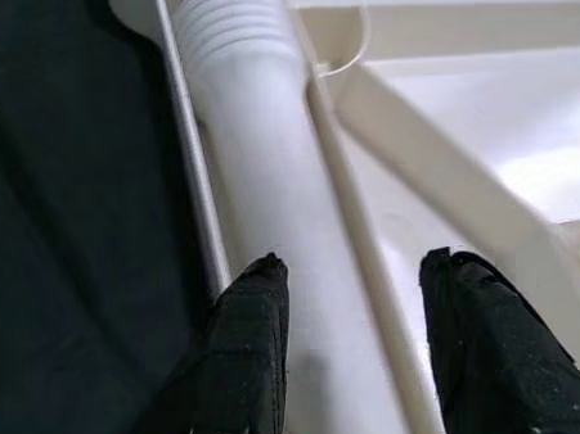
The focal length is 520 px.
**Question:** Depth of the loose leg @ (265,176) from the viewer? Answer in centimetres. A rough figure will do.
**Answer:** Its depth is about 17 cm.

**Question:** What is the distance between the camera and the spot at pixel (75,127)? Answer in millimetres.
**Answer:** Estimated at 214 mm.

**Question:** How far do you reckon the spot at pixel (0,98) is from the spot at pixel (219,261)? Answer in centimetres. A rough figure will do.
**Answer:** About 13 cm.

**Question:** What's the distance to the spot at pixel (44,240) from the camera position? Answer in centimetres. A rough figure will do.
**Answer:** The camera is 19 cm from the spot at pixel (44,240).

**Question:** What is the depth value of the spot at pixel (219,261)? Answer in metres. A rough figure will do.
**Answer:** I'd say 0.16 m.

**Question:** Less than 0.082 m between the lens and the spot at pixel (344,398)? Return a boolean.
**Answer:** False

